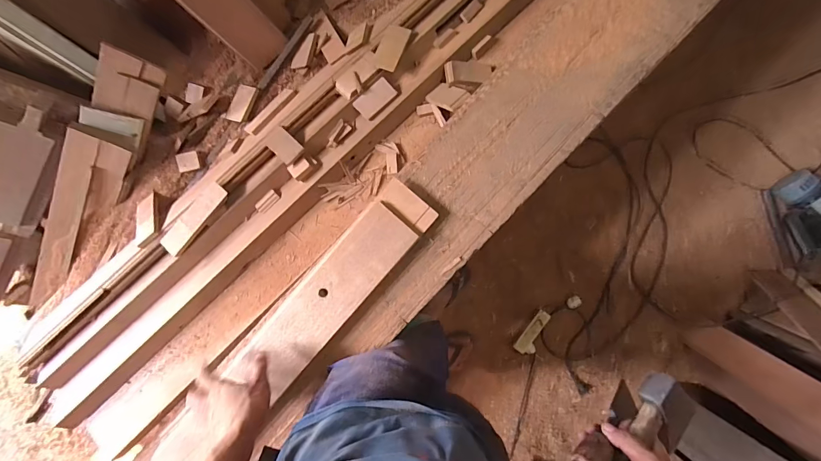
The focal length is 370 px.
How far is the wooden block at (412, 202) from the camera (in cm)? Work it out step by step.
Edge pixels: (384, 186), (431, 225)
Real size ≈ 10.9 cm
Size in pixels = √((431 - 384)² + (225 - 186)²) = 61 px
Distance from the camera = focal length × real size / size in pixels = 370 × 10.9 / 61 = 66.1 cm
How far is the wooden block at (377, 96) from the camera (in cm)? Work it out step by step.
Edge pixels: (359, 113), (390, 83)
Real size ≈ 8.5 cm
Size in pixels = √((390 - 359)² + (113 - 83)²) = 43 px
Distance from the camera = focal length × real size / size in pixels = 370 × 8.5 / 43 = 73.1 cm
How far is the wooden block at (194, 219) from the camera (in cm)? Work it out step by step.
Edge pixels: (223, 188), (166, 251)
Real size ≈ 16.4 cm
Size in pixels = √((223 - 166)² + (251 - 188)²) = 85 px
Distance from the camera = focal length × real size / size in pixels = 370 × 16.4 / 85 = 71.4 cm
